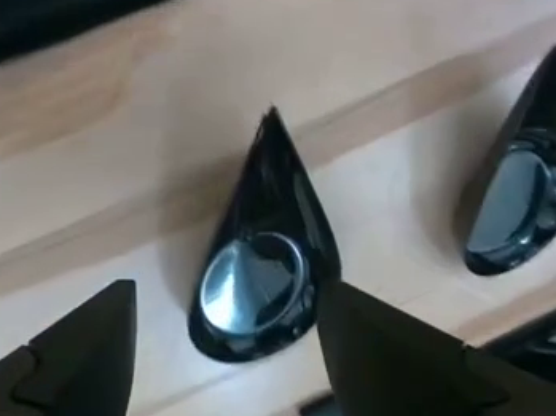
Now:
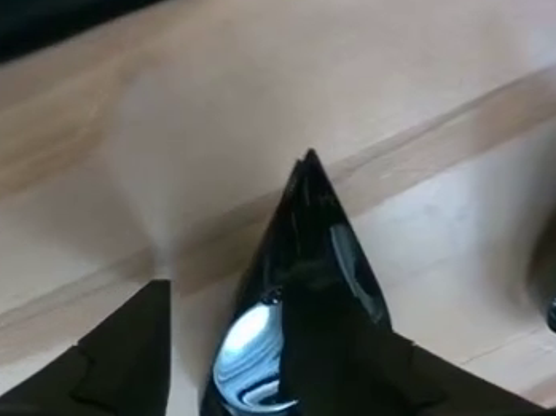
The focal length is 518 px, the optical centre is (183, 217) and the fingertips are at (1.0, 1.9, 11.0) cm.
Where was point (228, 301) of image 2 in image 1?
[212, 237]
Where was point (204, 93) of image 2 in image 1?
[200, 65]
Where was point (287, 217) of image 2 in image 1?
[255, 171]
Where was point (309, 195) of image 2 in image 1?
[274, 152]
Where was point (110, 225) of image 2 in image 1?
[123, 169]
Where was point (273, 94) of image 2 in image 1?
[251, 69]
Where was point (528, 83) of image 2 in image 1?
[443, 68]
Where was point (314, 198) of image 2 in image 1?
[279, 154]
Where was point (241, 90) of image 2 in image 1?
[227, 64]
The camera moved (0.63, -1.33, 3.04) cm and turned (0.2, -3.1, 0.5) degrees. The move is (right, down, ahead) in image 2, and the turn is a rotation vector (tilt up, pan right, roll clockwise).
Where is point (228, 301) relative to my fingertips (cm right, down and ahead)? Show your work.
In image 1: (212, 237)
Lens distortion: small
With the camera's turn undone = (212, 237) rotated by (-0.2, 3.1, -0.5) degrees = (240, 239)
Disparity in y = 239 - 301 = -62 px
Pixels from centre = 239 - 217 = 22 px
Depth = (focal length * move down - pixels from centre * move ahead) / disparity = (518 * (-1.33) - 22 * 3.04) / (-62) = (-688.94 - 66.88) / (-62) = -755.82 / (-62) = 12.2 cm
Right of the camera = (x - centre x) * depth / focal length = (228 - 183) * 12.2 / 518 = 1.1 cm
Down from the camera = (y - centre y) * depth / focal length = (301 - 217) * 12.2 / 518 = 2.0 cm
From the fingertips = (right, down, depth) - fingertips = (1.1, 2.0, 12.2) - (1.0, 1.9, 11.0) = (0.1, 0.1, 1.2) cm
Is that point where the fingertips would close? maybe
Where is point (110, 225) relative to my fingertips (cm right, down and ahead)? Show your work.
In image 1: (123, 169)
Lens distortion: small
With the camera's turn undone = (123, 169) rotated by (-0.2, 3.1, -0.5) degrees = (151, 171)
Disparity in y = 171 - 225 = -54 px
Pixels from centre = 171 - 217 = -46 px
Depth = (focal length * move down - pixels from centre * move ahead) / disparity = (518 * (-1.33) - (-46) * 3.04) / (-54) = (-688.94 - (-139.84)) / (-54) = -549.1 / (-54) = 10.2 cm
Right of the camera = (x - centre x) * depth / focal length = (110 - 183) * 10.2 / 518 = -1.4 cm
Down from the camera = (y - centre y) * depth / focal length = (225 - 217) * 10.2 / 518 = 0.2 cm
From the fingertips = (right, down, depth) - fingertips = (-1.4, 0.2, 10.2) - (1.0, 1.9, 11.0) = (-2.4, -1.7, -0.8) cm
Is that point where the fingertips would close? no
